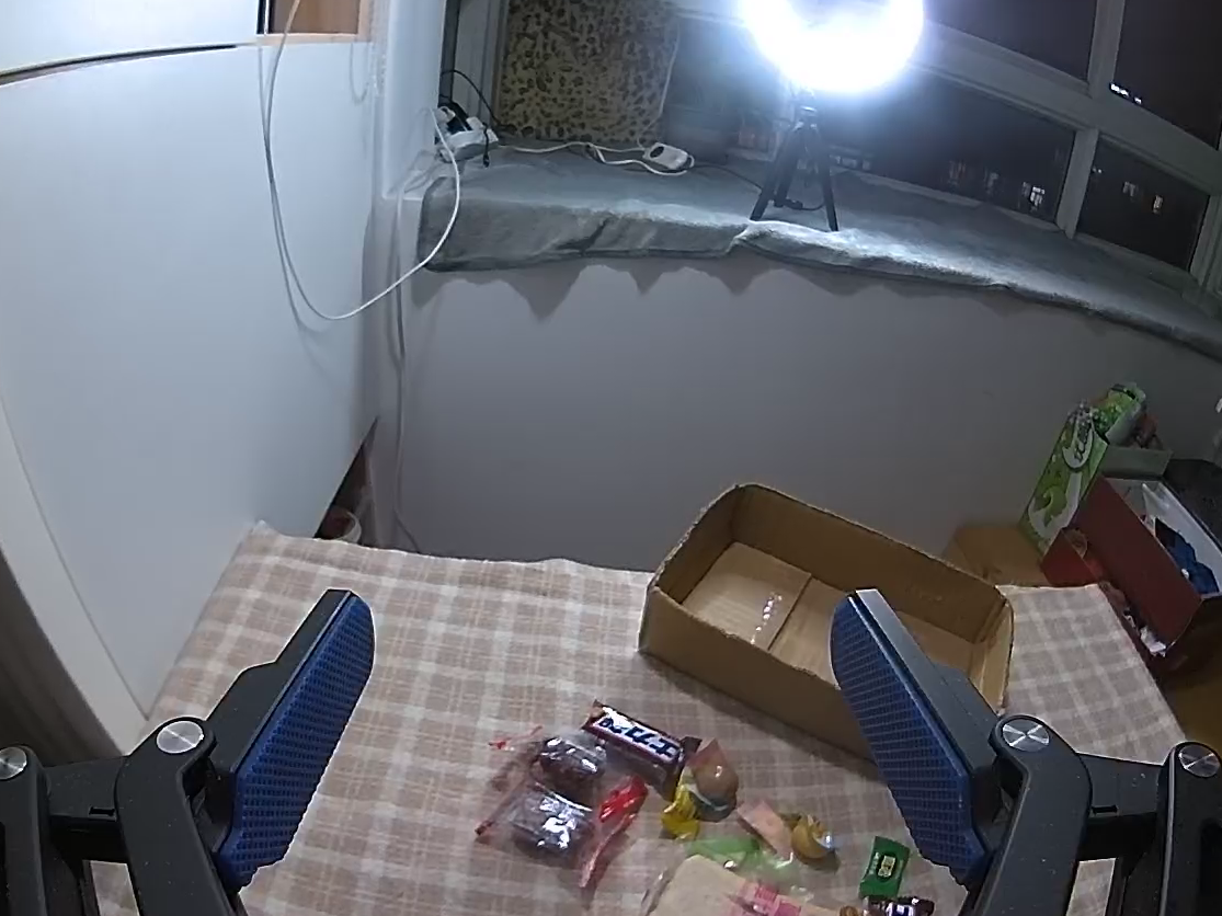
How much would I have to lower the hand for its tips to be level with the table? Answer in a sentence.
The tips are 11.0 inches up.
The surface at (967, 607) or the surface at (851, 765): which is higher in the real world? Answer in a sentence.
It's the surface at (967, 607).
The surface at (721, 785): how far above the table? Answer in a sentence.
Its height is 0.6 inches.
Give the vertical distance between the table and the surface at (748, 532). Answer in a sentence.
Its height is 0.7 inches.
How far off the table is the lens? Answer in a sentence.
It's 14.8 inches up.
